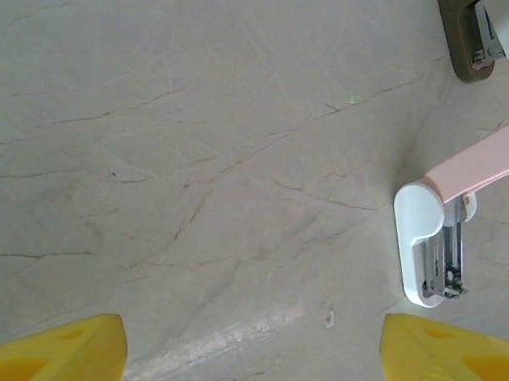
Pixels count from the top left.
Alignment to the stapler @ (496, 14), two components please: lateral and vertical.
Right: 12 cm, then up: 7 cm

